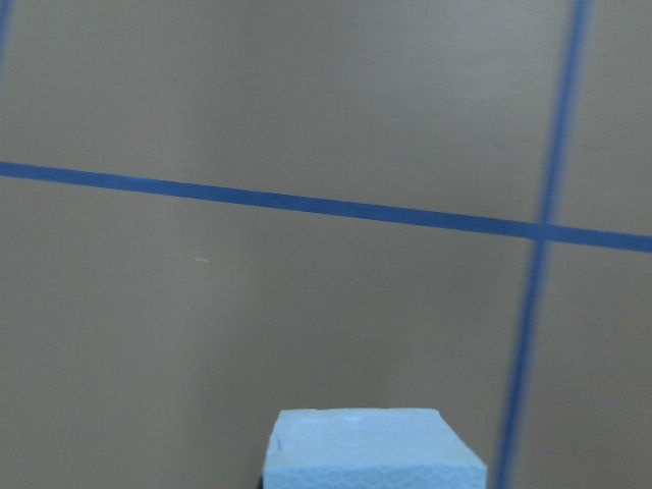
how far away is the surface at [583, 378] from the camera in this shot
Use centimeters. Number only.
29.0
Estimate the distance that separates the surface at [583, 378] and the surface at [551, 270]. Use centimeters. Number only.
6.9
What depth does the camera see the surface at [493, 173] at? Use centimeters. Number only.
30.0
